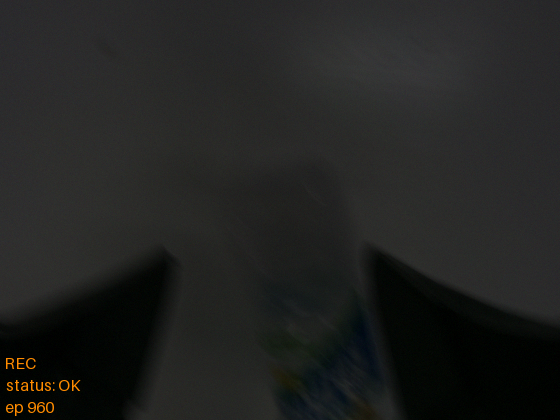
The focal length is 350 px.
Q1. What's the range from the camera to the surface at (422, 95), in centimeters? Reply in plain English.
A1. The surface at (422, 95) sits 19.0 cm from the camera.

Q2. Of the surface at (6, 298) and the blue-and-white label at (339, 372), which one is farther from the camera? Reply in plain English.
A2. Of the blue-and-white label at (339, 372) and the surface at (6, 298), the more remote from the camera is the surface at (6, 298).

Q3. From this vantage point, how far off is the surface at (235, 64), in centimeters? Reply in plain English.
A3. The range from the camera to the surface at (235, 64) is 19.2 cm.

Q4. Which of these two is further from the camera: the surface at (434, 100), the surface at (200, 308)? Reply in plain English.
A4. Of the surface at (434, 100) and the surface at (200, 308), the more distant from the viewpoint is the surface at (200, 308).

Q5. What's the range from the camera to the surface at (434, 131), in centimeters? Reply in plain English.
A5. In this image, the depth of the surface at (434, 131) is roughly 19.4 cm.

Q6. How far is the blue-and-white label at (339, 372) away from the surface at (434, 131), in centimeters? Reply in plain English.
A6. Straight-line distance, the blue-and-white label at (339, 372) to the surface at (434, 131): 13.8 cm.

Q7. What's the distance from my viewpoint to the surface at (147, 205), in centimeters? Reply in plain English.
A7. Seen from the camera, the surface at (147, 205) lies at a depth of 21.6 cm.

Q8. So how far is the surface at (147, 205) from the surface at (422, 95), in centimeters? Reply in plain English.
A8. As the crow flies, the surface at (147, 205) to the surface at (422, 95) is 17.4 cm.

